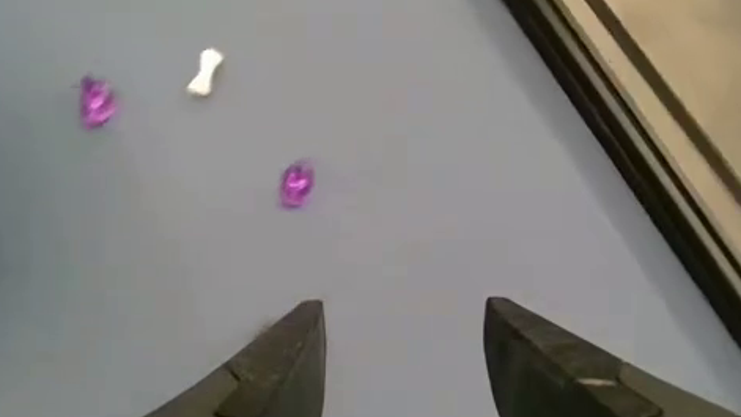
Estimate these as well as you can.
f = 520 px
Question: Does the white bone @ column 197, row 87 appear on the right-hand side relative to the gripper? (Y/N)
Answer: N

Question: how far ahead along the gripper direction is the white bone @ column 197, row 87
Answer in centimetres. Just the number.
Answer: 16.6

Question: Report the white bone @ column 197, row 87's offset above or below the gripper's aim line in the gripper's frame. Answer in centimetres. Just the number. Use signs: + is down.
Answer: -4.0

